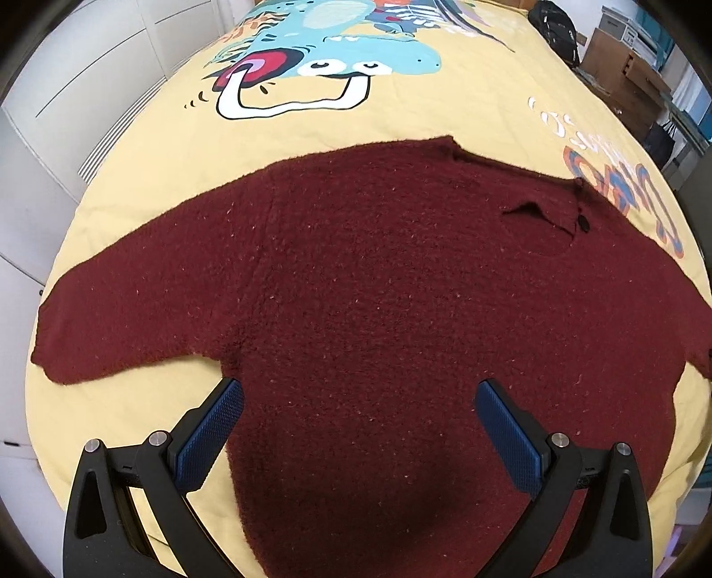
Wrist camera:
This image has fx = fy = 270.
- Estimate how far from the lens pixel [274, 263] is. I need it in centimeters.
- Looks like 20.2 cm.
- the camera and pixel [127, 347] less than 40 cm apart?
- Yes
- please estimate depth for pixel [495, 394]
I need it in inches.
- 3.8 in or so.
